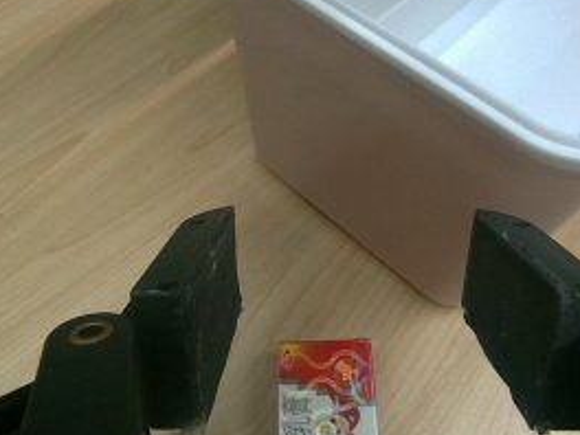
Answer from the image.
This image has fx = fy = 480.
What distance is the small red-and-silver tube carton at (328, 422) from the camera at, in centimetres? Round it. Roughly 18 cm.
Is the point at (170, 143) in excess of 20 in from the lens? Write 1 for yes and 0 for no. 0
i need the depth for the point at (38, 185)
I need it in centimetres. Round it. About 27 cm from the camera.
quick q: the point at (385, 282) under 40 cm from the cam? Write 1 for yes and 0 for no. 1
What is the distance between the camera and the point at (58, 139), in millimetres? The point at (58, 139) sits about 283 mm away.
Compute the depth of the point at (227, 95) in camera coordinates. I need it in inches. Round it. About 12 in from the camera.
